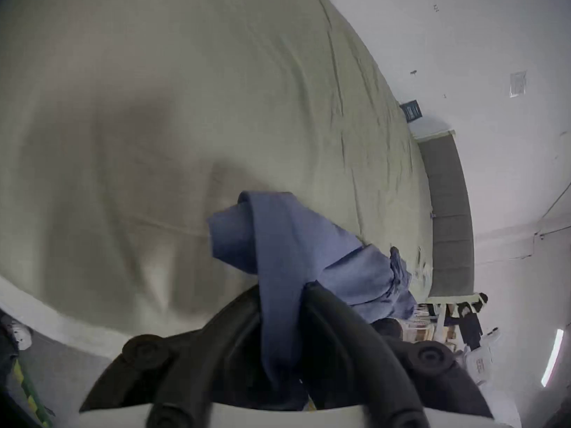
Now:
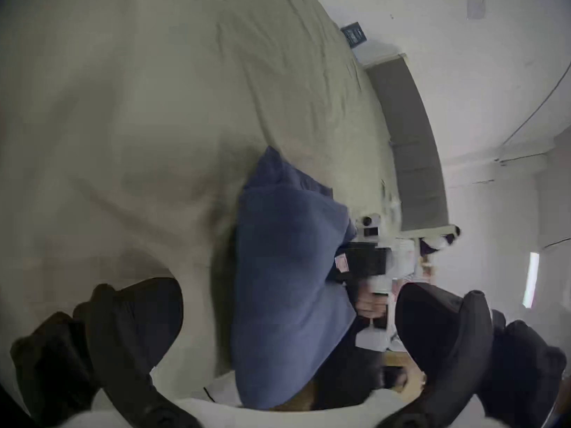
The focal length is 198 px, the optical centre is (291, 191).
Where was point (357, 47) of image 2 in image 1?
[413, 122]
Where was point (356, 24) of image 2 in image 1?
[414, 101]
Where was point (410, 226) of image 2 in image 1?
[438, 292]
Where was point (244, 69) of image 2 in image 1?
[349, 173]
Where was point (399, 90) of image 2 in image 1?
[446, 166]
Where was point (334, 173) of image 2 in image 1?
[382, 234]
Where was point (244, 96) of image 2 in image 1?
[349, 189]
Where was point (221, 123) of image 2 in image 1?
[341, 203]
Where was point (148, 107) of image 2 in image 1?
[321, 194]
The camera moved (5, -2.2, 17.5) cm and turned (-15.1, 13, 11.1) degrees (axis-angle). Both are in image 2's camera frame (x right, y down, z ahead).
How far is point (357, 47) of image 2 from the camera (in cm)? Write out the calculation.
Same point in image 1: (413, 122)
Lens distortion: too large to triangulate
Depth ≈ 103.1 cm
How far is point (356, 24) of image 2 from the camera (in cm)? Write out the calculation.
Same point in image 1: (414, 101)
Lens distortion: too large to triangulate
Depth ≈ 84.8 cm
